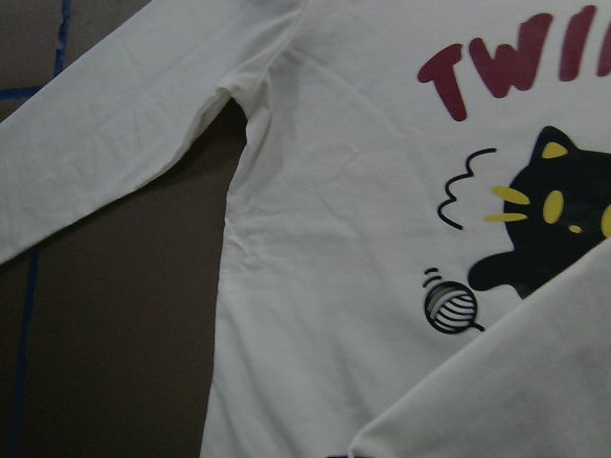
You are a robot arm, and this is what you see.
Prompt: Work out how far the spot at pixel (568,246) is from the camera's viewpoint.
A. 10.5 inches
B. 6.9 inches
Response: A. 10.5 inches

Prompt: For this image, is the camera closer to the spot at pixel (87,385) or not, when compared with the spot at pixel (339,451)?
A. No
B. Yes
Response: A. No

Prompt: Quick check: how far is the spot at pixel (119,149) from the spot at pixel (339,451)?
A. 5.3 inches
B. 2.5 inches
C. 1.2 inches
D. 11.3 inches
Response: D. 11.3 inches

Prompt: How far back from the lens is the spot at pixel (259,308)?
A. 35.5 inches
B. 58.2 inches
C. 21.7 inches
D. 13.2 inches
Response: D. 13.2 inches

Prompt: What's the straight distance from the spot at pixel (60,108) over to the spot at pixel (568,246)?
A. 16.3 inches
B. 10.2 inches
Response: A. 16.3 inches

Prompt: Pick the nearer of the spot at pixel (60,108) and the spot at pixel (605,48).
A. the spot at pixel (605,48)
B. the spot at pixel (60,108)
Response: A. the spot at pixel (605,48)

